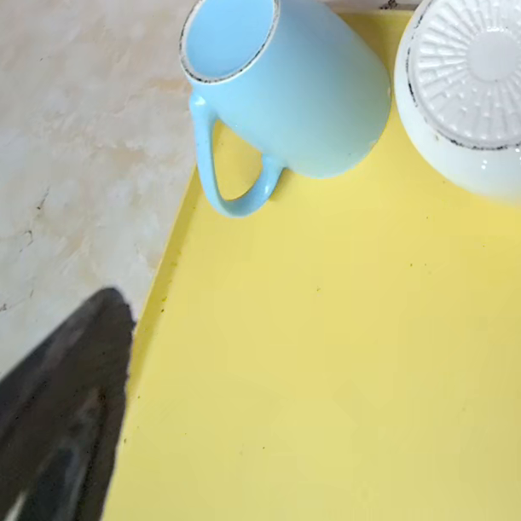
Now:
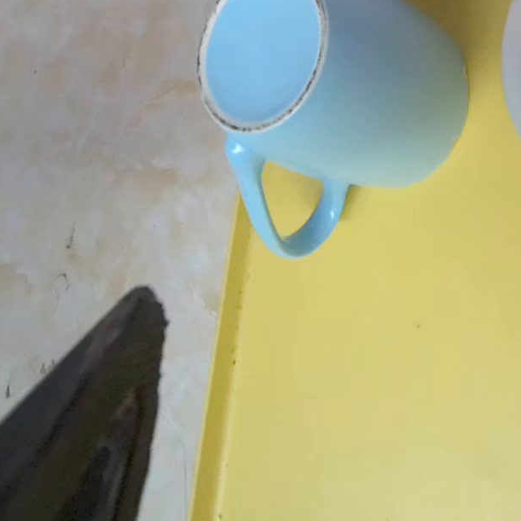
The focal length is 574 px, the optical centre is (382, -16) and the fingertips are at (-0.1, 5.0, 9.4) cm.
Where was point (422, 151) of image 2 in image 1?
[343, 146]
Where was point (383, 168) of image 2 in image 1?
[311, 151]
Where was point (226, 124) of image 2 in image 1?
[193, 76]
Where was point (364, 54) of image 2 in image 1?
[306, 49]
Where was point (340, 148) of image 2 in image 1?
[280, 121]
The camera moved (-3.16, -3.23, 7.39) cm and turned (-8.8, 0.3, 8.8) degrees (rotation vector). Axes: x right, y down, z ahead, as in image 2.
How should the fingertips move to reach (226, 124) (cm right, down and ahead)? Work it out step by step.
Same point in image 1: (193, 76)
Lens distortion: small
Corrected for the turn = (193, 76) rotated by (8.8, -0.3, -8.8) degrees = (202, 15)
Shift in y = 15 - 124 = -109 px
Pixels from centre = 15 - (-16) = 31 px
Depth = (focal length · move down - pixels from centre · move ahead) / shift = (574 · (-3.23) - 31 · 7.39) / (-109) = (-1854.02 - 229.09) / (-109) = -2083.11 / (-109) = 19.1 cm
Right of the camera ≈ -5.2 cm
Down from the camera ≈ 4.3 cm
From the fingertips = (right, down, depth) - fingertips = (-5.2, 4.3, 19.1) - (-0.1, 5.0, 9.4) = (-5.1, -0.7, 9.7) cm
Is that point where the fingertips would close? no
